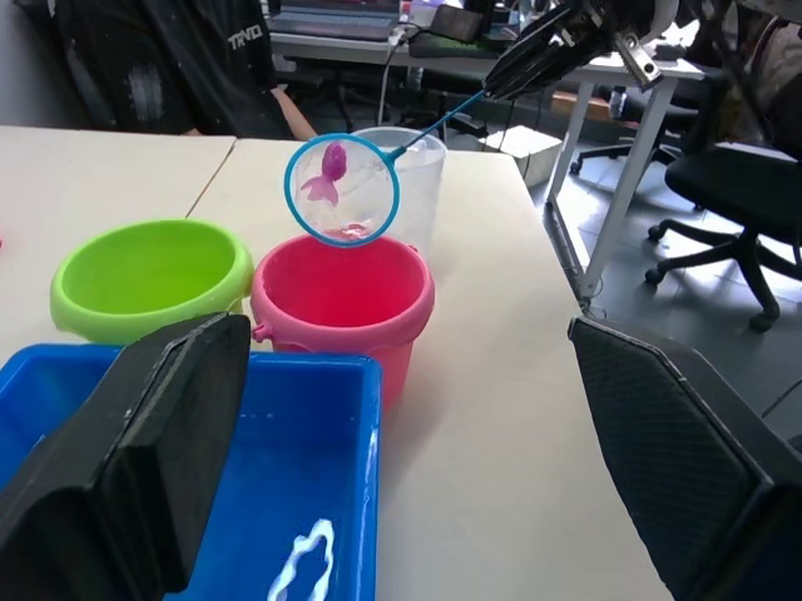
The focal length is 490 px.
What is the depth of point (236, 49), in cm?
96.4
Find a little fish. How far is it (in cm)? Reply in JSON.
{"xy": [335, 165], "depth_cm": 28.5}
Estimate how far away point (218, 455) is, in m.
0.08
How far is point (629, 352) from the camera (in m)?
0.08
